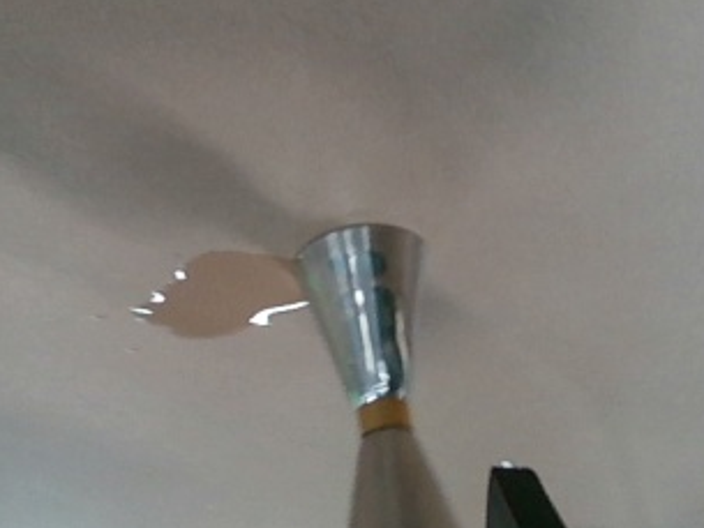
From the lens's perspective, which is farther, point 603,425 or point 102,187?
point 603,425

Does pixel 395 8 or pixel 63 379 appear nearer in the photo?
pixel 395 8

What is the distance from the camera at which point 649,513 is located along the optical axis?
1.913ft

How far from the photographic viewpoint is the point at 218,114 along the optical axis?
20.9 centimetres

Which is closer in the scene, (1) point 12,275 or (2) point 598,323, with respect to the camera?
(1) point 12,275

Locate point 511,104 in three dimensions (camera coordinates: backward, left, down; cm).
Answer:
(-22.1, -3.9, -3.9)

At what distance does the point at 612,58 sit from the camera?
212 mm

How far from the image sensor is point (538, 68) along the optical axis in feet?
0.694

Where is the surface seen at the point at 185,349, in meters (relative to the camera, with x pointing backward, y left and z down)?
(-0.312, 0.058, 0.029)

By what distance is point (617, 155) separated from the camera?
0.246 metres

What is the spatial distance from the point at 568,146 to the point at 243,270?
0.102 meters

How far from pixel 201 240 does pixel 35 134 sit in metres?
0.064

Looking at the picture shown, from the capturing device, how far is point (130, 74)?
0.635 feet

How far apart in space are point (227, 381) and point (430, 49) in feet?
0.586

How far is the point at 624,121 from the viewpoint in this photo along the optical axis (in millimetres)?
233

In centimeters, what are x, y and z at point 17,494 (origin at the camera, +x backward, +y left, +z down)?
(-41.9, 15.8, 10.8)

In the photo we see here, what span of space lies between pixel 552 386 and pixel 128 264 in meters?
0.198

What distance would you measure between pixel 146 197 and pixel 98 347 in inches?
3.53

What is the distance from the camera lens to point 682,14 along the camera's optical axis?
202 mm

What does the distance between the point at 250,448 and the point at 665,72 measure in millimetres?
257

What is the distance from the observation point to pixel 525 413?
0.408m

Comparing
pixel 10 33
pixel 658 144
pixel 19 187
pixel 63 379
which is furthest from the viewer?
pixel 63 379

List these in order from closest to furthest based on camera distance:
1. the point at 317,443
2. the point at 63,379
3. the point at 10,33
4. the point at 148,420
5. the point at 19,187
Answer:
the point at 10,33 → the point at 19,187 → the point at 63,379 → the point at 148,420 → the point at 317,443
